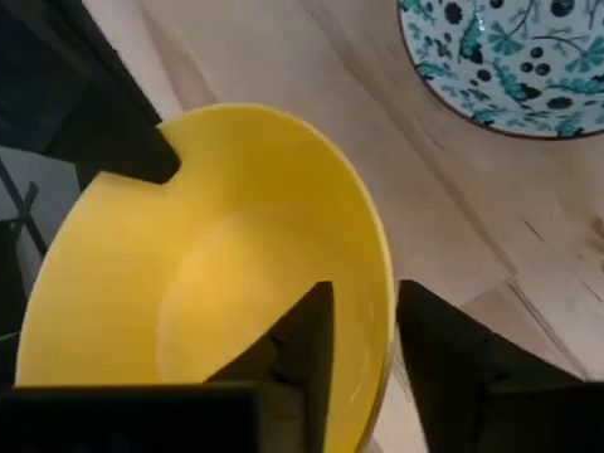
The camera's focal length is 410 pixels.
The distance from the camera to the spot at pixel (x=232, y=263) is 5.9 inches.
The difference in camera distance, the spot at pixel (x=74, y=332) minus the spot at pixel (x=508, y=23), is -1.6 inches.
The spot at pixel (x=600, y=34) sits 6.4 inches from the camera.
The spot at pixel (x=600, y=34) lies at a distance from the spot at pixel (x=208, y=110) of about 6.5 inches.
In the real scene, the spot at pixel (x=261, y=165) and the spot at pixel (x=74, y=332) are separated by 3.2 inches, point to point.
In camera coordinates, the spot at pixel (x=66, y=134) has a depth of 4.7 inches.
